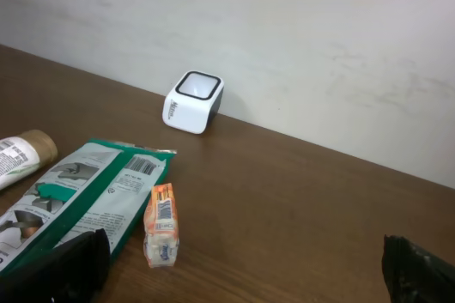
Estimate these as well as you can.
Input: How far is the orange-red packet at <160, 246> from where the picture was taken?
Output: ~261 millimetres
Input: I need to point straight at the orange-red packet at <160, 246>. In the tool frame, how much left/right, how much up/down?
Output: Left by 75 millimetres; down by 122 millimetres
